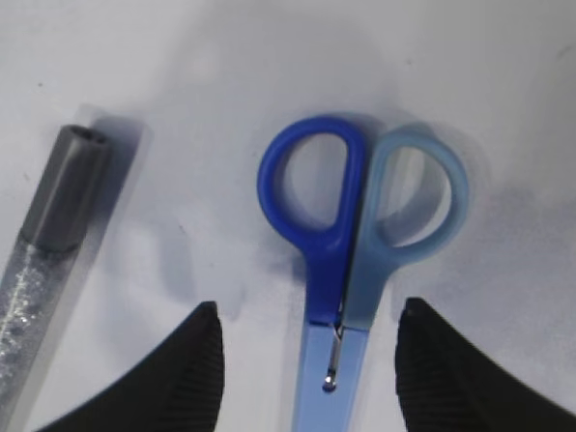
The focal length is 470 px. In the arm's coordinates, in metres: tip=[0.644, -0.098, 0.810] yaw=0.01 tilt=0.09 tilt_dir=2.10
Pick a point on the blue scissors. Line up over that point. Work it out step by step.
Blue scissors: pixel (343, 291)
Going straight down, the gripper lands at: (307, 301)
Gap right in the picture ≈ 0.009 m
Gap up in the picture ≈ 0.002 m
Picture right, in the arm's axes = (cos(yaw), sin(yaw)) = (cos(0.01), sin(0.01)) = (1.000, 0.010)
Picture up, in the arm's axes = (-sin(yaw), cos(yaw)) = (-0.010, 1.000)
Move = gap right × picture right + gap up × picture up = 0.009 × (1.000, 0.010) + 0.002 × (-0.010, 1.000) = (0.009, 0.002) m
Goal = tip + move = (0.644, -0.098) + (0.009, 0.002) = (0.653, -0.096) m
Distance to move = √(0.009² + 0.002²) = 0.009 m
Lined up before the move (within 0.02 m)? 0.009 < 0.02, so yes
